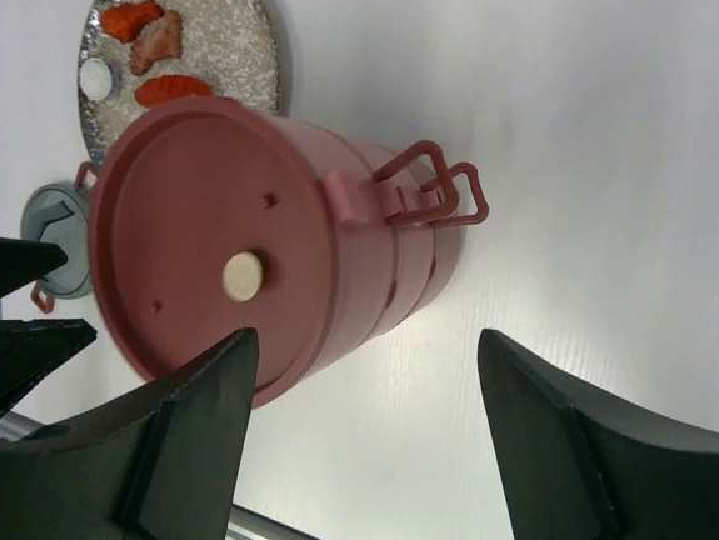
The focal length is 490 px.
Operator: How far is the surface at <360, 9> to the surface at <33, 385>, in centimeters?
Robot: Roughly 37.1 cm in a straight line.
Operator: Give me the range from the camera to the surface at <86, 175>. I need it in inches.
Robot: Somewhere near 23.2 in.
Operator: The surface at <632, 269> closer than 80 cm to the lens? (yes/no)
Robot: yes
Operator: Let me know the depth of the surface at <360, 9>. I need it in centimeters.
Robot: Close to 42.1 cm.
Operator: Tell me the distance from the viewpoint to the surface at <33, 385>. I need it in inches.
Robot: The surface at <33, 385> sits about 9.5 in away.
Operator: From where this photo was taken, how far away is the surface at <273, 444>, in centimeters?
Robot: It's about 51.7 cm away.
